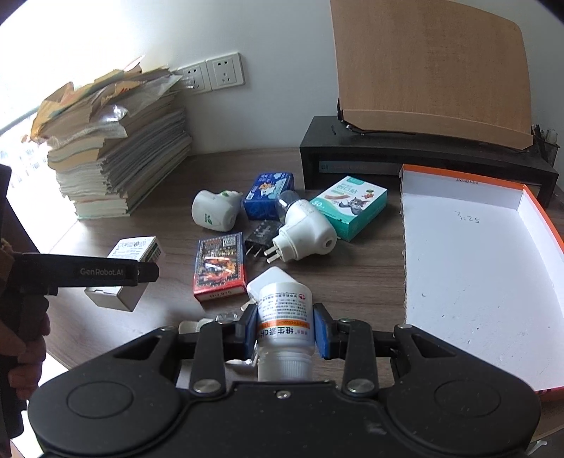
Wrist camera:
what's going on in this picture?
a bunch of small boxes and white objects sit on a dark wooden table, with a pile of papers at the left and a white board with an orange edge at the right.
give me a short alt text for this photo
a cluttered wooden table with small boxes, white plastic items and a stack of papers, seen past black robot hardware.
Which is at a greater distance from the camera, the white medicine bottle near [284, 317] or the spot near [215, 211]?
spot near [215, 211]
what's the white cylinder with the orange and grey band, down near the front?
a white bottle
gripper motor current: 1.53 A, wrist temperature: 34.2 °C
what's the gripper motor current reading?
the gripper motor current is 1.53 A.
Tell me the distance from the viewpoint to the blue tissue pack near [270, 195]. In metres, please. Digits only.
0.364
